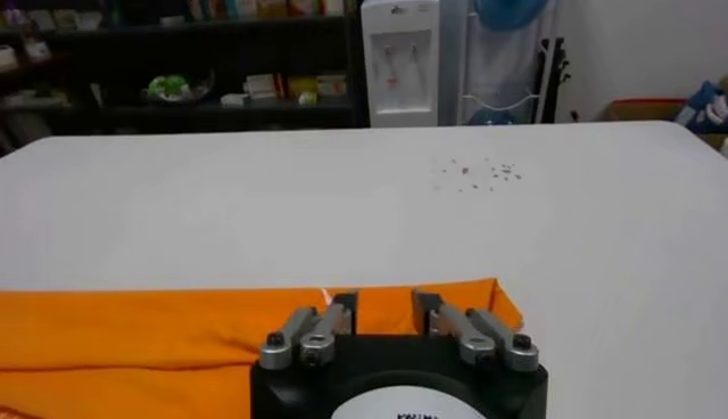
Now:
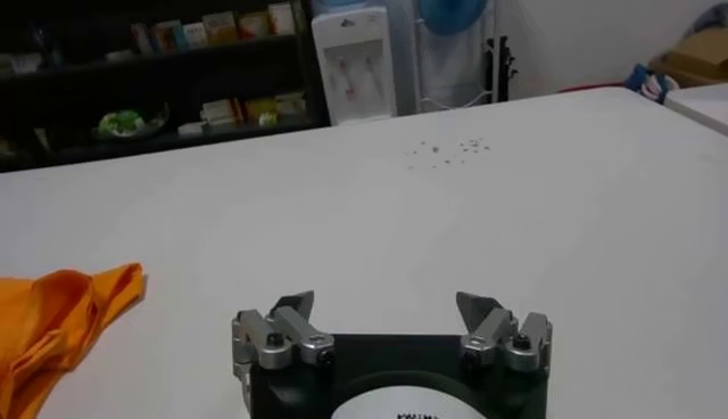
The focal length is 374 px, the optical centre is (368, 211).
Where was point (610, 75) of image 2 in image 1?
[673, 88]
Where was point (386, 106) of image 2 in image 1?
[427, 100]
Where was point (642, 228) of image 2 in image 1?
[665, 295]
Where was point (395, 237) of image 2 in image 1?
[410, 263]
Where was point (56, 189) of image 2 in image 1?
[102, 160]
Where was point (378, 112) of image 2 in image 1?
[418, 104]
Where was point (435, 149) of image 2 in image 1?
[465, 170]
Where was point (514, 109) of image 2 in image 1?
[555, 134]
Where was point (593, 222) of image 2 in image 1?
[614, 279]
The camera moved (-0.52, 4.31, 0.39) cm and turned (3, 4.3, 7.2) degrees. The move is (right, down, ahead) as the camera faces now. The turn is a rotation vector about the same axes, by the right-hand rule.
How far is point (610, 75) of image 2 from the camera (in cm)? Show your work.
Same point in image 1: (673, 88)
Lens distortion: small
Corrected for the turn = (673, 88) rotated by (-3, -4.3, -7.2) degrees = (609, 82)
Disparity in y = 82 - 75 = 7 px, too small to triangulate
Depth: about 187.4 cm
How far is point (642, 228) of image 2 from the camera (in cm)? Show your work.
Same point in image 1: (665, 295)
Lens distortion: small
Corrected for the turn = (665, 295) rotated by (-3, -4.3, -7.2) degrees = (633, 276)
Disparity in y = 276 - 228 = 48 px
Pixels from centre = 276 - 211 = 65 px
Depth = (focal length * move down - pixels from centre * move ahead) / disparity = (374 * 4.31 - 65 * 0.39) / 48 = (1611.94 - 25.35) / 48 = 1586.59 / 48 = 33.1 cm
